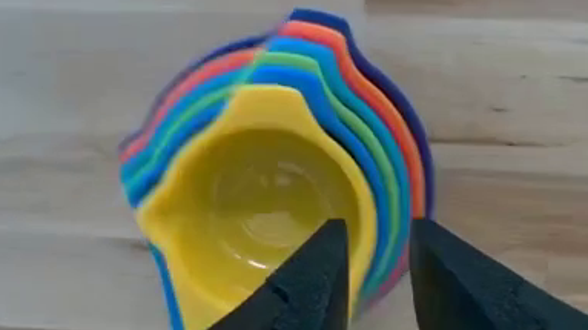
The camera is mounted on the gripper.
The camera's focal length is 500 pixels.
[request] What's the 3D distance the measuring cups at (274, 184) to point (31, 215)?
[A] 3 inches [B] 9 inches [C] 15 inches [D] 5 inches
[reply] [D]
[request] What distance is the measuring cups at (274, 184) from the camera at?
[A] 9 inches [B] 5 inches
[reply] [B]
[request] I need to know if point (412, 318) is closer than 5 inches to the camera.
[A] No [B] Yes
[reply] [A]
